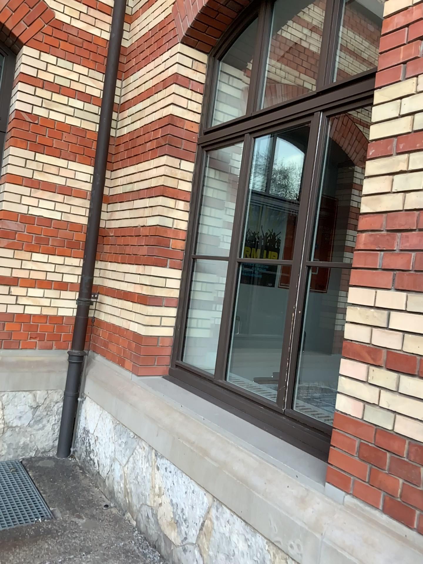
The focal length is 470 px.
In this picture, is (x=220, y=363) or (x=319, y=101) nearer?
(x=319, y=101)

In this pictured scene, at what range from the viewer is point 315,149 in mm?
2439

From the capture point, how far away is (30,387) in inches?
146

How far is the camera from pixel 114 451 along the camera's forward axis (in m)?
3.21

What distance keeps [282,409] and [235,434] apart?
0.28 meters

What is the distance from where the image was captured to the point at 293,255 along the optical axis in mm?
2490

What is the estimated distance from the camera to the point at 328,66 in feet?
8.00

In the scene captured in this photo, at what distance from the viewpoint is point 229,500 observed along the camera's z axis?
217 cm

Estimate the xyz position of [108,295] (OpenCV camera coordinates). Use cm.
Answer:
(-82, 15, 373)

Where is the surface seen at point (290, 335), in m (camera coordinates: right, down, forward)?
(0.42, 0.31, 2.43)

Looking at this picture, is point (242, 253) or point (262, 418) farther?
point (242, 253)

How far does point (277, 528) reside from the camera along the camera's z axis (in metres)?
1.88

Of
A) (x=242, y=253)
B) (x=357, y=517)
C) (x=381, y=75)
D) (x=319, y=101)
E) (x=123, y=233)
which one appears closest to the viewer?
(x=357, y=517)

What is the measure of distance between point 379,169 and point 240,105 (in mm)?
2082

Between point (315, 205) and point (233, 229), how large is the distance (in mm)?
637

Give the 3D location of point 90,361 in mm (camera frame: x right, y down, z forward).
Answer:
(-968, 687, 3771)

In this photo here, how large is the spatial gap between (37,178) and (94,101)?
806 millimetres

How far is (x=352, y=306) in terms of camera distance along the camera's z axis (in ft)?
5.95

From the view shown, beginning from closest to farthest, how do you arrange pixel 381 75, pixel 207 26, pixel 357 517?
1. pixel 357 517
2. pixel 381 75
3. pixel 207 26

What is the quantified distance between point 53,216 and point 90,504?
7.08ft

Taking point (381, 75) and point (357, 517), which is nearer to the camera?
point (357, 517)

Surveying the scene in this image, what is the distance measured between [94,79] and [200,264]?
1.80 meters

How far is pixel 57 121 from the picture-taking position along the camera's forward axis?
3.78 meters
